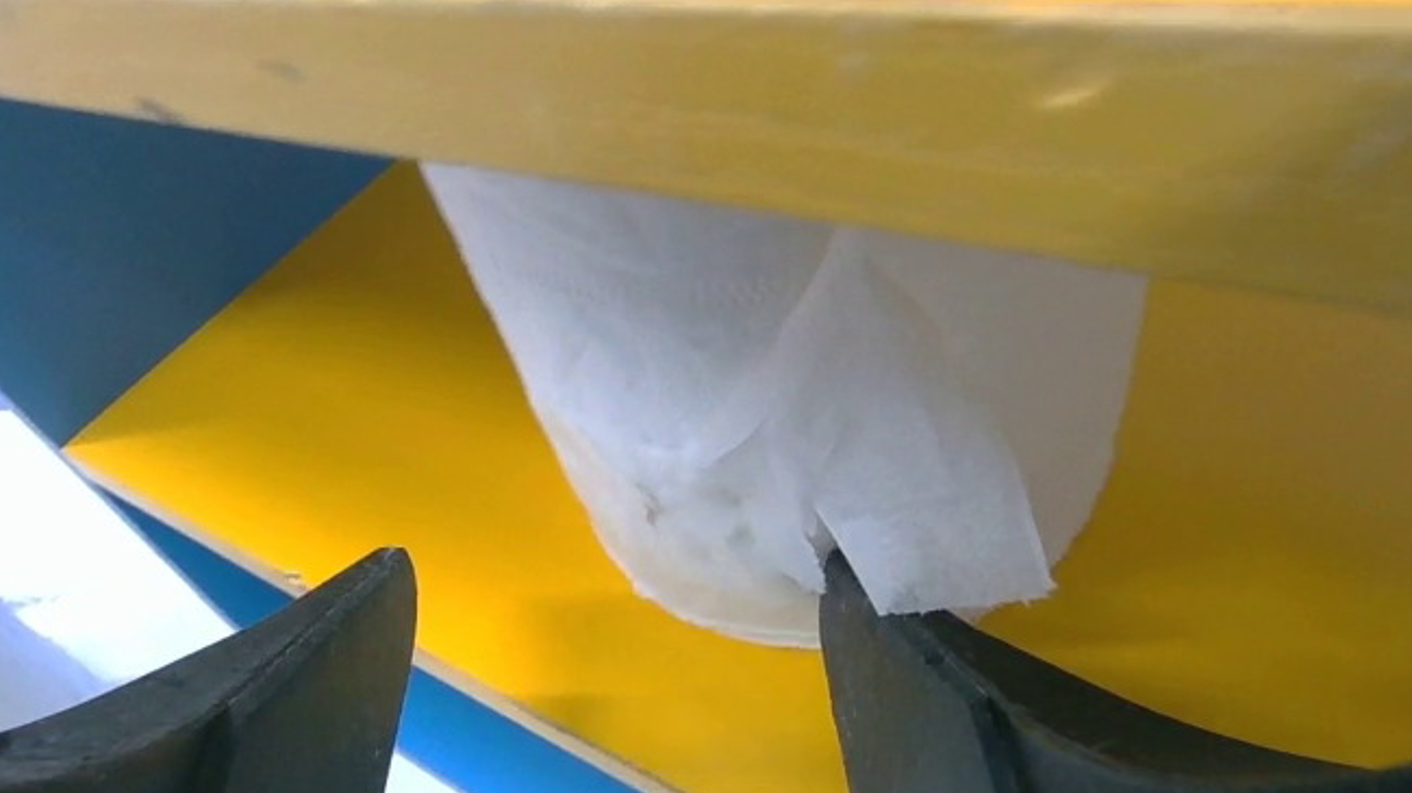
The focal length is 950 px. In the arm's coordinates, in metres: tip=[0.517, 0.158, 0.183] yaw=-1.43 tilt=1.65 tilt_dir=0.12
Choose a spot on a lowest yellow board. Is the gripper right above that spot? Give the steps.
Lowest yellow board: pixel (1310, 596)
Spot straight below the gripper: (660, 674)
Gap right in the image ≈ 0.110 m
Gap up in the image ≈ 0.000 m
Image right, in the arm's axes = (cos(yaw), sin(yaw)) = (cos(-1.43), sin(-1.43)) = (0.140, -0.990)
Image up, in the arm's axes = (-sin(yaw), cos(yaw)) = (0.990, 0.140)
Move = gap right × image right + gap up × image up = 0.110 × (0.140, -0.990) + 0.000 × (0.990, 0.140) = (0.015, -0.109) m
New position = tip + move = (0.517, 0.158) + (0.015, -0.109) = (0.532, 0.049) m
Distance to move = √(0.015² + (-0.109)²) = 0.110 m
Lined up (within 0.02 m)? 0.110 ≥ 0.02, so no
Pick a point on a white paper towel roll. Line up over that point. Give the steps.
White paper towel roll: pixel (813, 385)
Spot straight below the gripper: (660, 674)
Gap right in the image ≈ 0.034 m
Gap up in the image ≈ -0.010 m (measured in the arm's xy plane; from this camera angle, the point appears above the landing spot)
Image right, in the arm's axes = (cos(yaw), sin(yaw)) = (cos(-1.43), sin(-1.43)) = (0.140, -0.990)
Image up, in the arm's axes = (-sin(yaw), cos(yaw)) = (0.990, 0.140)
Move = gap right × image right + gap up × image up = 0.034 × (0.140, -0.990) + (-0.010) × (0.990, 0.140) = (-0.005, -0.035) m
New position = tip + move = (0.517, 0.158) + (-0.005, -0.035) = (0.512, 0.123) m
Distance to move = √((-0.005)² + (-0.035)²) = 0.035 m
Lined up before moving (within 0.02 m)? 0.035 ≥ 0.02, so no
